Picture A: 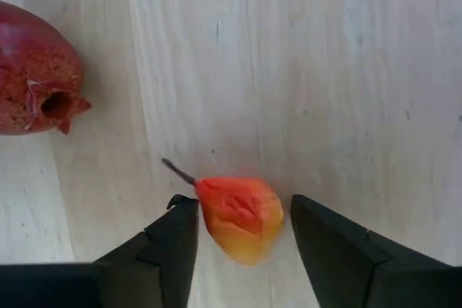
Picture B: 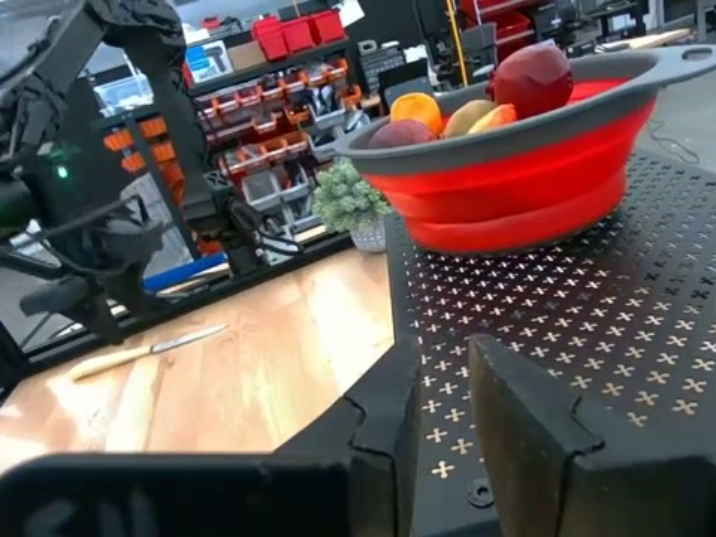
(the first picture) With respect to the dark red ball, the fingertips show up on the right side of the frame.
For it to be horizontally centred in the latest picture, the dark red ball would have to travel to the left.
